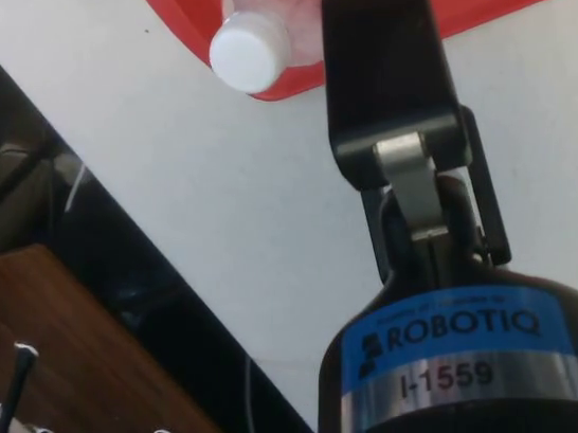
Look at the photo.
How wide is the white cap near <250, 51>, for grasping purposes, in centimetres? 3.1
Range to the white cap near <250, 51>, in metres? 0.273
